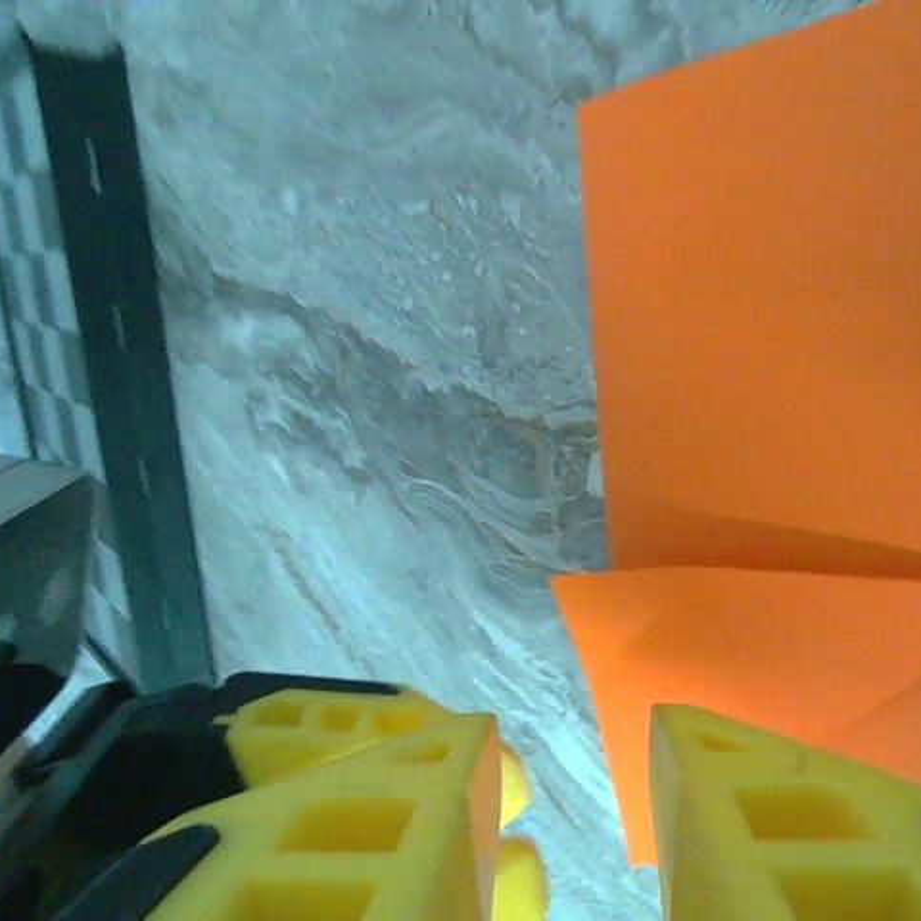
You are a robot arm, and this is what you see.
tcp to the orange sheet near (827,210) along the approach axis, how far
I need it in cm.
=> 7.5
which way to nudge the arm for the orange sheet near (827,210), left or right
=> right
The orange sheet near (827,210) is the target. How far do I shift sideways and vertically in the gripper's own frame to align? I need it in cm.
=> 4.7 right, then 5.5 up
